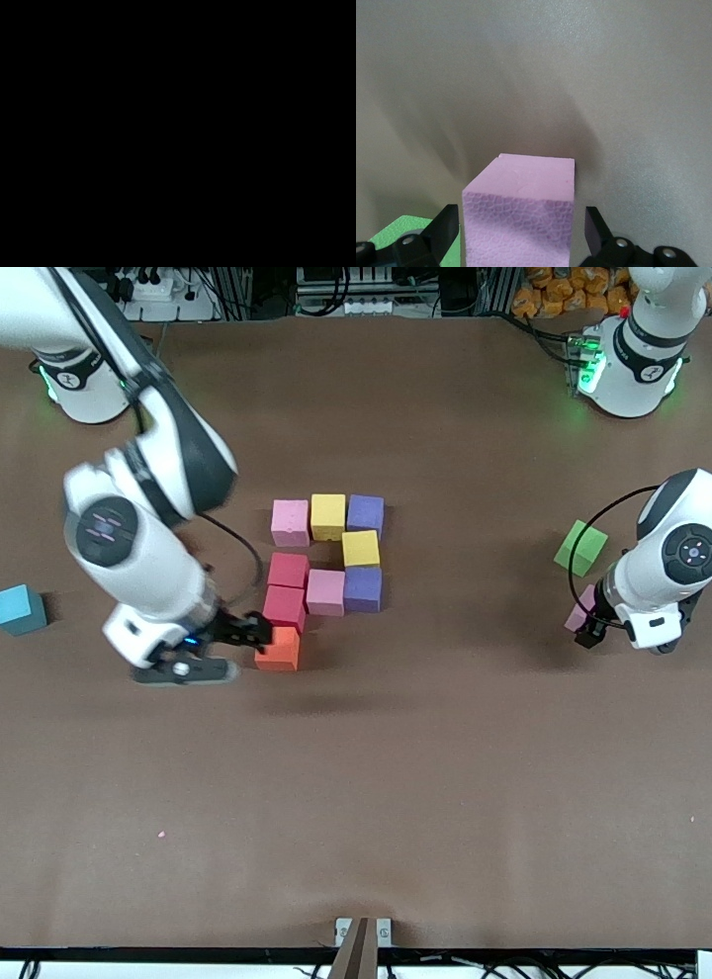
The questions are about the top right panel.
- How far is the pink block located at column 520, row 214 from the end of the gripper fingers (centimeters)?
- 5.6 centimeters
